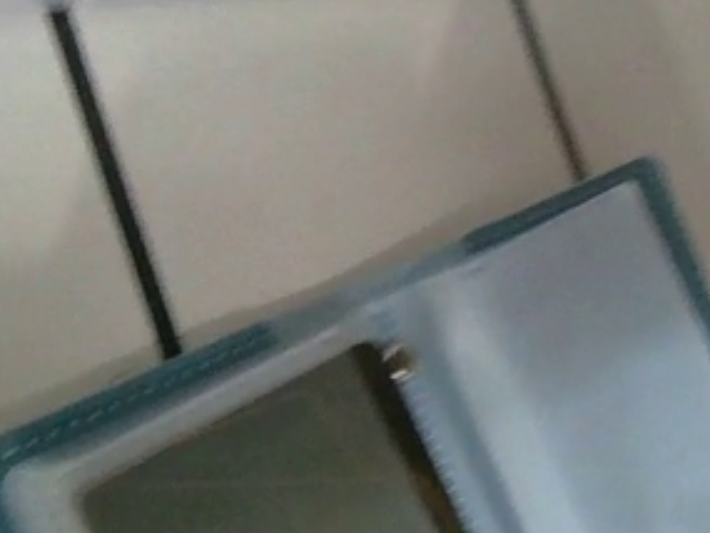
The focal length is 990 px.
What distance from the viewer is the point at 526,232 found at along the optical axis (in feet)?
0.62

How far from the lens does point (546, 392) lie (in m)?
0.18

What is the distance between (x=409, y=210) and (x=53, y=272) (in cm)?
6.6

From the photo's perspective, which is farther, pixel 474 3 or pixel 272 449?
pixel 474 3

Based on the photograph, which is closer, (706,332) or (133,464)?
(133,464)

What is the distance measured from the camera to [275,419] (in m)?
0.15

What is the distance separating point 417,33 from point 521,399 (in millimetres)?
75

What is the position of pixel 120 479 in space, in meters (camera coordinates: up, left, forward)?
(-0.029, 0.032, 0.138)

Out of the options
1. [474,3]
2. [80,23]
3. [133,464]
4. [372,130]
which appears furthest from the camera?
[474,3]

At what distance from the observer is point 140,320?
0.509 ft

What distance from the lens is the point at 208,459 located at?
0.472ft

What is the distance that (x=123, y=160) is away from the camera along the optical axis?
0.524 feet

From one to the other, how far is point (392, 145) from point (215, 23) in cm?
3.9

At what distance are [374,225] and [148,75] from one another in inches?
1.85

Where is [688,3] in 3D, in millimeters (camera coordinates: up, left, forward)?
(67, -86, 245)

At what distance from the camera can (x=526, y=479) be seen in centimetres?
17.4

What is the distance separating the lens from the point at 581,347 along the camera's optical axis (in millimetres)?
188

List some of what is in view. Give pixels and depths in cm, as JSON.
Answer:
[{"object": "grey credit card", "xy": [242, 506], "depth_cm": 14.5}]
